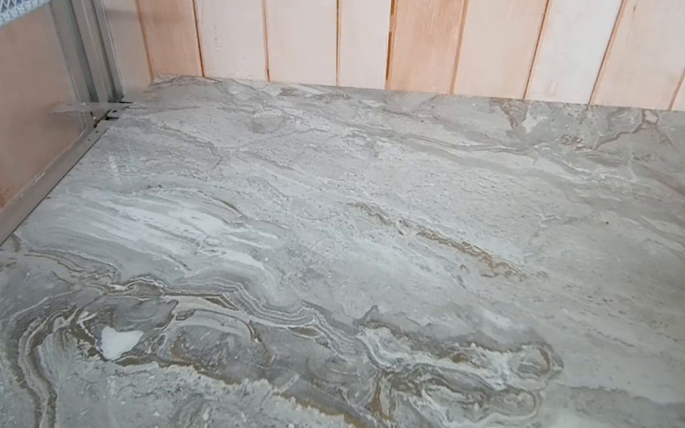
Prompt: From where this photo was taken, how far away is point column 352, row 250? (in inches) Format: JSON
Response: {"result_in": 12.0}

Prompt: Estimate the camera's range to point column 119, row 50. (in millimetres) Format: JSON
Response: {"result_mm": 480}

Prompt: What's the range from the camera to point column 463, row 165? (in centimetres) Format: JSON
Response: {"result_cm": 38.1}

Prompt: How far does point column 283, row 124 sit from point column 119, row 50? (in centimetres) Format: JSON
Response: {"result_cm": 20.0}

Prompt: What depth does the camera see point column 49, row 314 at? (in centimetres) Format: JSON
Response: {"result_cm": 26.4}

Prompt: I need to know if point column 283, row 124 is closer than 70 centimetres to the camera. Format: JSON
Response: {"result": true}

